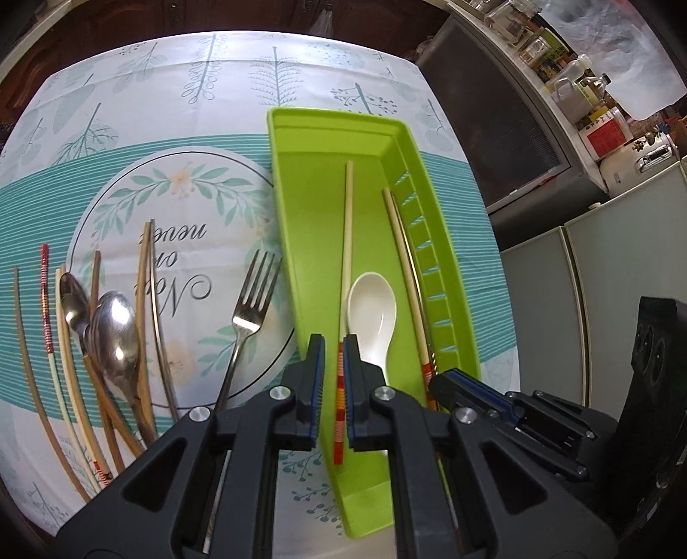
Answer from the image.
Of the two, the point at (x=191, y=338) and the point at (x=482, y=329), which one is farther back?
The point at (x=482, y=329).
Range to the point at (x=525, y=381), in metres?
About 0.460 m.
Along the optical axis, what's the offset from the point at (x=174, y=223) to the point at (x=472, y=110), in metres?
About 0.359 m.
